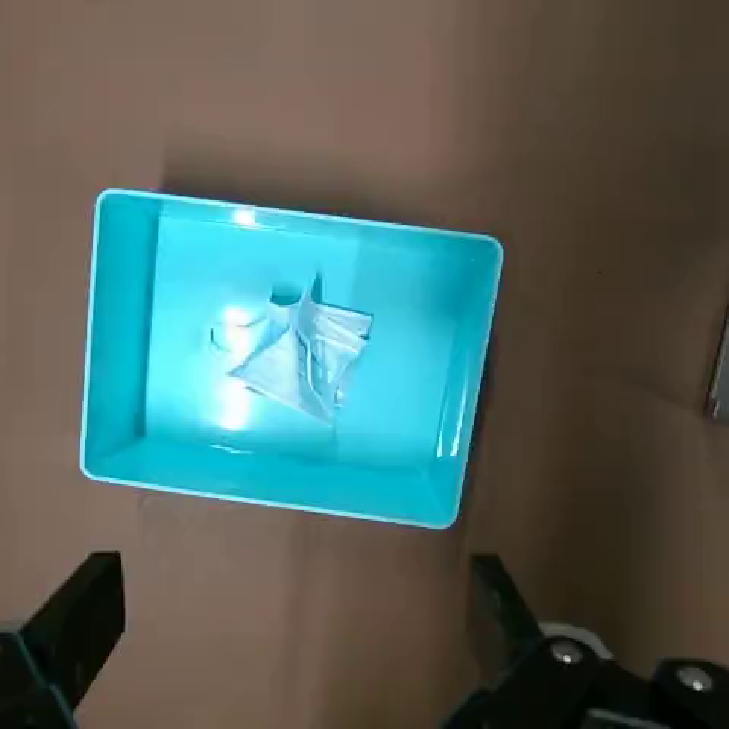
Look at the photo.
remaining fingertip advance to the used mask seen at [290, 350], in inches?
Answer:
14.4
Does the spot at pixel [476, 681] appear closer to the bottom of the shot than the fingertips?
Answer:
yes
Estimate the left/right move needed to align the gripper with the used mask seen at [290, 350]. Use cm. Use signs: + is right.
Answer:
-3.3
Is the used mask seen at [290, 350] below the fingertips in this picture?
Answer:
no
